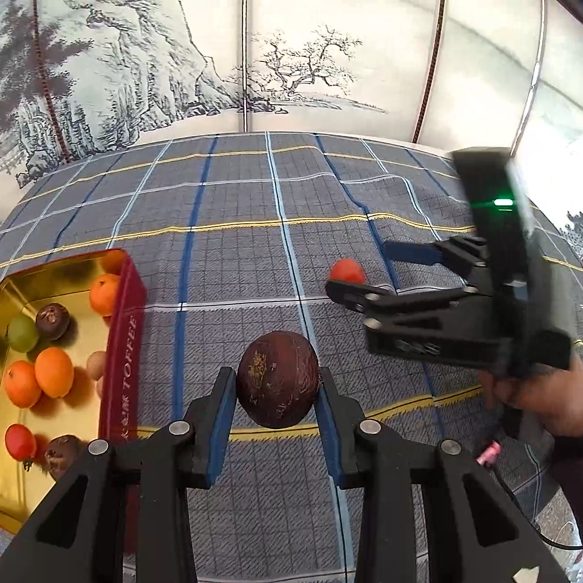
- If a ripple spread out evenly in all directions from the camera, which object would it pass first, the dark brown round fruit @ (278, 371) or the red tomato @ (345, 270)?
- The dark brown round fruit.
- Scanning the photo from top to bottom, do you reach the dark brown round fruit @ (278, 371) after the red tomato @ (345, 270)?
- Yes.
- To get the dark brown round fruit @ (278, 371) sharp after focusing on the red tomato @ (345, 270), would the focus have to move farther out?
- No.
